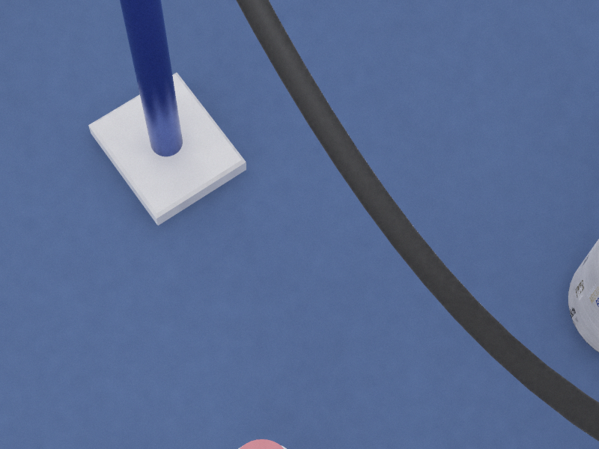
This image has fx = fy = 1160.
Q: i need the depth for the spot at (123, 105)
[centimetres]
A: 73.1
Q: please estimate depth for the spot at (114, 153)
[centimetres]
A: 71.7
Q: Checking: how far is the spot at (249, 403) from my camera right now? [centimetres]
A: 67.5
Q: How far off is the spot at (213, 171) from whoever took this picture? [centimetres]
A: 71.4
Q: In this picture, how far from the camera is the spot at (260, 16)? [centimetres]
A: 42.8
